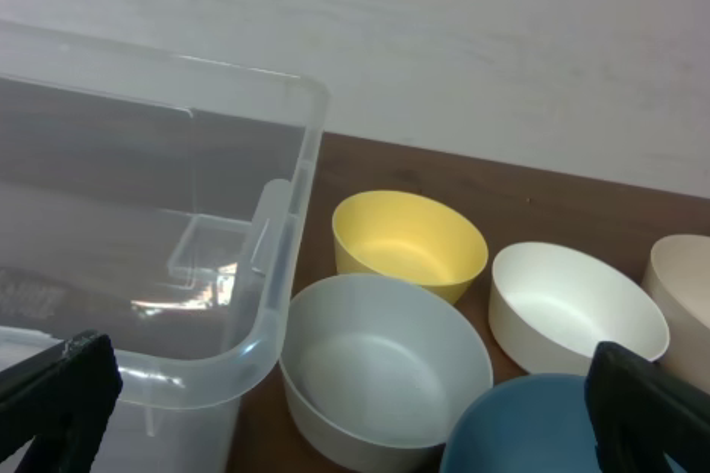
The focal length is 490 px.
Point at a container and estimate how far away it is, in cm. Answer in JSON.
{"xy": [569, 305], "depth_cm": 38.4}
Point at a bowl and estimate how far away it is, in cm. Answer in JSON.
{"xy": [387, 373], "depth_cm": 30.3}
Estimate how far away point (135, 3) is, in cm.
52.3
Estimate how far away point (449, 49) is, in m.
0.55
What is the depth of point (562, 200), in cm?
55.2
